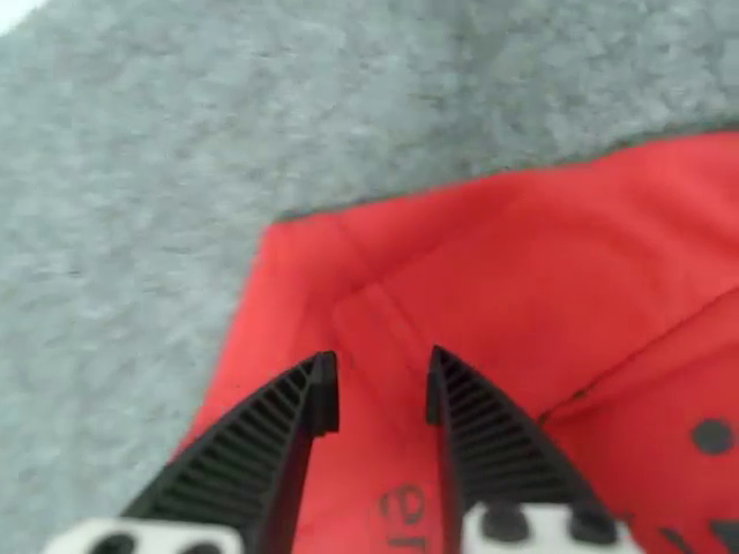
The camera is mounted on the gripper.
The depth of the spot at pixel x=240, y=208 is 16.8 cm.
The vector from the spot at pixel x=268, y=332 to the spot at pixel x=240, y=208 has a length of 4.3 cm.
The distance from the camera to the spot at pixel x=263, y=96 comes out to 17.1 cm.
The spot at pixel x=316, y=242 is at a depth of 15.6 cm.
